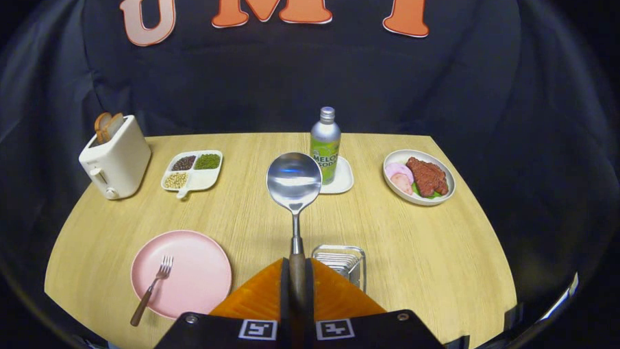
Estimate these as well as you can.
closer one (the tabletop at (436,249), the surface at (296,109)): The tabletop at (436,249)
